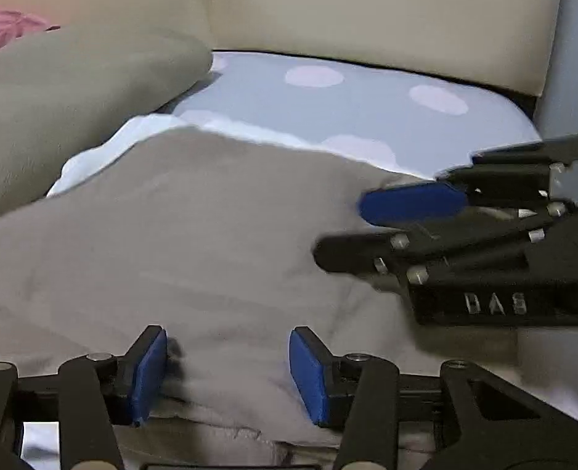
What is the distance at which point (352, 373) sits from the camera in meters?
0.10

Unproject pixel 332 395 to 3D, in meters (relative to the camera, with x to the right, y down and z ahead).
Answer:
(0.010, 0.035, 0.098)

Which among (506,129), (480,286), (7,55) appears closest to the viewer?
(480,286)

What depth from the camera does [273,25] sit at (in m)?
0.60

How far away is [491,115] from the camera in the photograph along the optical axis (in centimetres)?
41.6

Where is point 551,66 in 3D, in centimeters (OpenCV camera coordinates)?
(36.3, -22.2, 52.2)

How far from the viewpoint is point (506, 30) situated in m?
0.51

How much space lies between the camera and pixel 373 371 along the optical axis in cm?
9.6

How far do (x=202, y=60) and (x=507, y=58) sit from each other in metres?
0.39

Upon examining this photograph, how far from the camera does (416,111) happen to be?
0.41 m

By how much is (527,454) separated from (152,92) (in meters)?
0.38

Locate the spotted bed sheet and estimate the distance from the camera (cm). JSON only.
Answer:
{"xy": [352, 95], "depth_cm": 43.2}

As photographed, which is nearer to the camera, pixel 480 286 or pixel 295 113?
pixel 480 286

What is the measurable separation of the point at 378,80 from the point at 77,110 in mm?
308

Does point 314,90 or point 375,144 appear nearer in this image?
point 375,144

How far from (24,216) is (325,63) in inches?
15.77

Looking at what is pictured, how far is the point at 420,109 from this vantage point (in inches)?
16.27

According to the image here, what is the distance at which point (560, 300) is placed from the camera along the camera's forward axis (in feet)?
0.41
